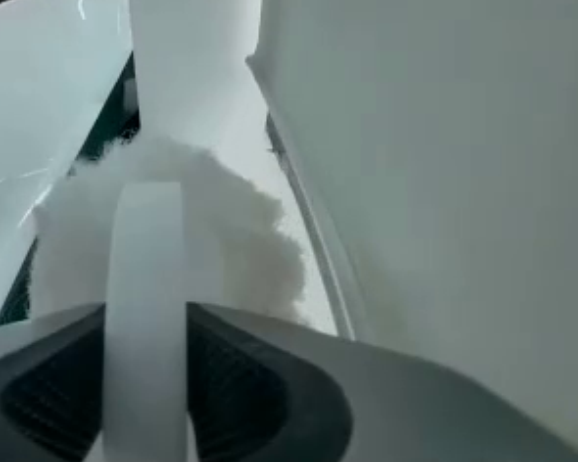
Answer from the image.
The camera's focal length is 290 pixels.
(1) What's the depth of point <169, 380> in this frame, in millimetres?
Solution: Depth: 92 millimetres.
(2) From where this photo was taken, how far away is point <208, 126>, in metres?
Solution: It's about 0.420 metres away.
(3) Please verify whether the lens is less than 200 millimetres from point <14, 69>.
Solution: No.
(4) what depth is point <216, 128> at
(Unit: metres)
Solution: I'd estimate 0.427 metres.
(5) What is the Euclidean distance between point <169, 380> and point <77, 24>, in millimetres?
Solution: approx 907 millimetres
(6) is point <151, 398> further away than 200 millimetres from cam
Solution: No.
